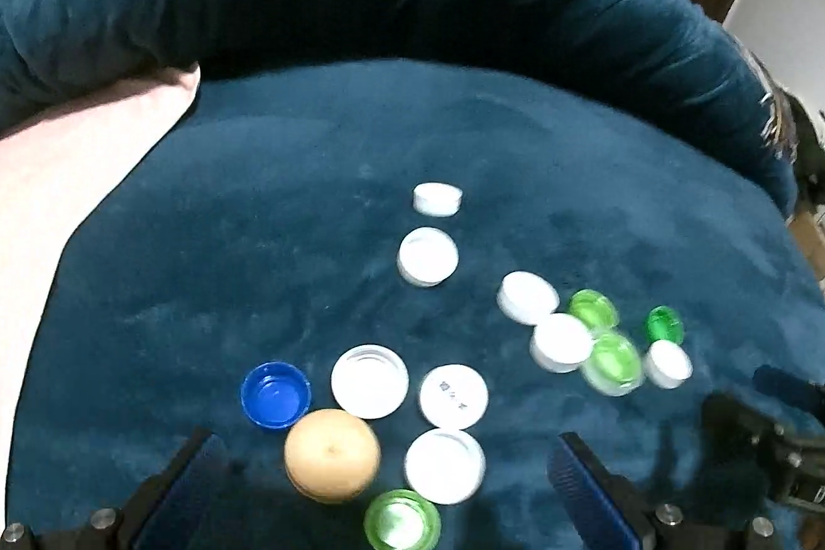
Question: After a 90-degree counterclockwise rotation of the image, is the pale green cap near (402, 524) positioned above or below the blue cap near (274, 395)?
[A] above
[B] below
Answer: A

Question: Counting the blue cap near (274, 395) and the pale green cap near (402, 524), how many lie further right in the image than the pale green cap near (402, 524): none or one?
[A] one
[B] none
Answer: B

